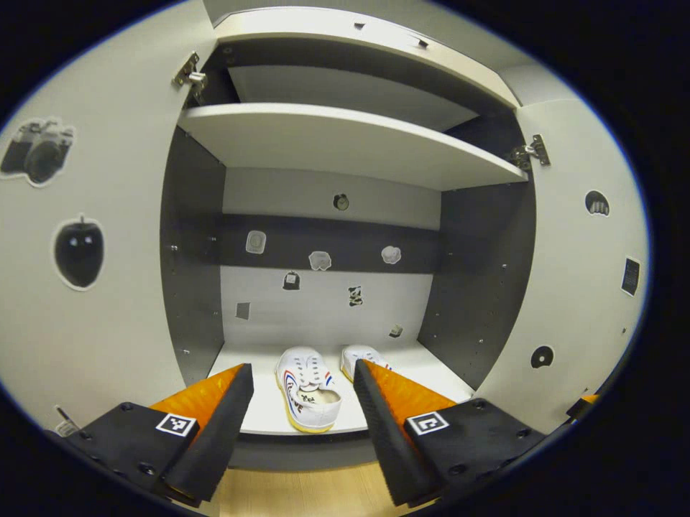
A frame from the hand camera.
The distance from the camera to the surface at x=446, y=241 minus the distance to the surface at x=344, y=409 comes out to twenty-one centimetres.
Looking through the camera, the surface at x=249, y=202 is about forty-two centimetres away.
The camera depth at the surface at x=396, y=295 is fifty-four centimetres.
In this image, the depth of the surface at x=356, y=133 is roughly twenty-six centimetres.
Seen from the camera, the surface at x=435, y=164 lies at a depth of thirty-five centimetres.
